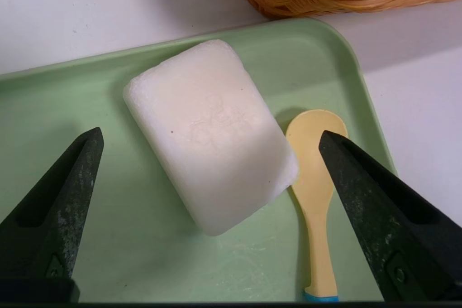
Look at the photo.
For a two-finger grasp, how wide is the white block? In mm, please. Digits only. 60
Estimate depth: the white block. In mm, please. Digits only. 139
